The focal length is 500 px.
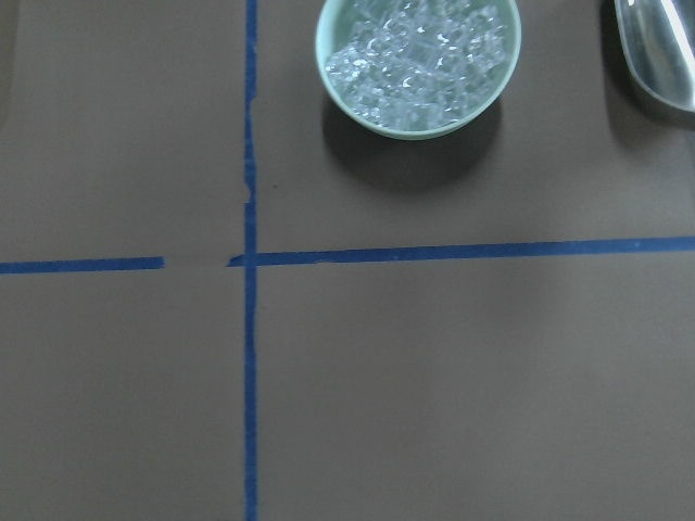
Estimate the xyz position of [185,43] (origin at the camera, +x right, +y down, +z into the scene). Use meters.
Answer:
(-0.137, -0.180, 0.419)

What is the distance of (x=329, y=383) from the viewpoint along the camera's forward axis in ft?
1.219

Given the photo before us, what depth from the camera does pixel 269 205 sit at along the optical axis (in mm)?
393

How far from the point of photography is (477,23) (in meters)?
0.348

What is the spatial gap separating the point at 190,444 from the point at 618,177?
371 millimetres

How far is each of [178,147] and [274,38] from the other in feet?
0.386

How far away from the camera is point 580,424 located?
0.344 meters

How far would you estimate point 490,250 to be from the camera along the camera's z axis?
1.199ft

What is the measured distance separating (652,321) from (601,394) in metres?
0.061

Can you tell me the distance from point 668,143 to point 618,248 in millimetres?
83

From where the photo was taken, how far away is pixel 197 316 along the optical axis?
15.41 inches

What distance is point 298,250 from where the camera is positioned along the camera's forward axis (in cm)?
38.6

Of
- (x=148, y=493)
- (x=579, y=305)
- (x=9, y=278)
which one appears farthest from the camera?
(x=9, y=278)

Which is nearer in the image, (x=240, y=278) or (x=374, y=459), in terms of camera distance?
(x=374, y=459)

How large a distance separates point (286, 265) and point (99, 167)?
18.1cm

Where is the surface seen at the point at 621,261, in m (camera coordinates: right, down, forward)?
(0.192, 0.002, 0.352)

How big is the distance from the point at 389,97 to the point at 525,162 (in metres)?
0.110

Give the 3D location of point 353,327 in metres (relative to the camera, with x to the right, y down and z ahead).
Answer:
(0.003, 0.051, 0.374)

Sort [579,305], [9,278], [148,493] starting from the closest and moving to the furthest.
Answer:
[579,305] → [148,493] → [9,278]

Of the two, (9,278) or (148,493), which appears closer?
(148,493)

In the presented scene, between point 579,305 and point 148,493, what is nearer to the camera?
point 579,305

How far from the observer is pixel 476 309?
362 millimetres

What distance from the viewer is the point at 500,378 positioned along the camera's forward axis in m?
0.355
